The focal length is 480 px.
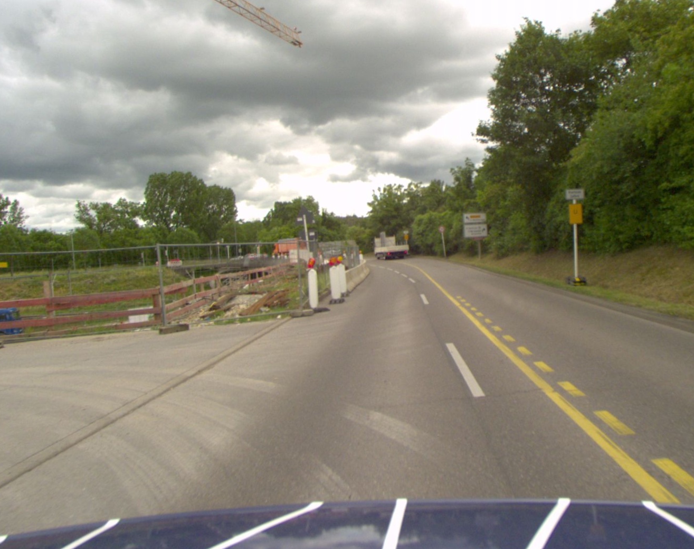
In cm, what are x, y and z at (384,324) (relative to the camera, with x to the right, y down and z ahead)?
(99, 116, 1129)

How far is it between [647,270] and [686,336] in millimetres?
6389

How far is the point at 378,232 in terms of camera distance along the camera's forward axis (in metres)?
71.1

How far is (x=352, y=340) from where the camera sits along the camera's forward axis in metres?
9.59

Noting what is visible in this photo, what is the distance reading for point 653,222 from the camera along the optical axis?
13.2 meters

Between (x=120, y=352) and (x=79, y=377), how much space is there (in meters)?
2.06

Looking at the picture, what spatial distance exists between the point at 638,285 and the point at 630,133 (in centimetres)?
418

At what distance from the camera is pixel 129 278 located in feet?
272

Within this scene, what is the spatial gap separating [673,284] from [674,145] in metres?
3.48

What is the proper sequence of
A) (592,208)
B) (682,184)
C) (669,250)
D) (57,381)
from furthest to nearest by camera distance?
(592,208) → (669,250) → (682,184) → (57,381)

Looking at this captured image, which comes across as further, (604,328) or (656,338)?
(604,328)

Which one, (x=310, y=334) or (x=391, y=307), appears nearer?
(x=310, y=334)

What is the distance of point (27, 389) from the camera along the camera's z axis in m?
7.70

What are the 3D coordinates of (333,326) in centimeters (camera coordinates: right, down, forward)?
(-21, 124, 1165)

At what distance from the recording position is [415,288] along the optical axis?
1970cm

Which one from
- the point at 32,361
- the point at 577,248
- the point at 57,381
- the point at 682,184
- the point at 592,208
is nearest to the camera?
the point at 57,381

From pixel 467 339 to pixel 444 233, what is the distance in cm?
3898

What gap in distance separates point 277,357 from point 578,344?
5.01 metres

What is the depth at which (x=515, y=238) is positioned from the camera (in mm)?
27843

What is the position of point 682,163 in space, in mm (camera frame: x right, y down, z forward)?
(8433, -2763, 10990)

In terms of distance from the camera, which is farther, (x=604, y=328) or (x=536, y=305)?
(x=536, y=305)

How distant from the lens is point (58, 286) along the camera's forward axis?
78170mm

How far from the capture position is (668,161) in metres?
11.6
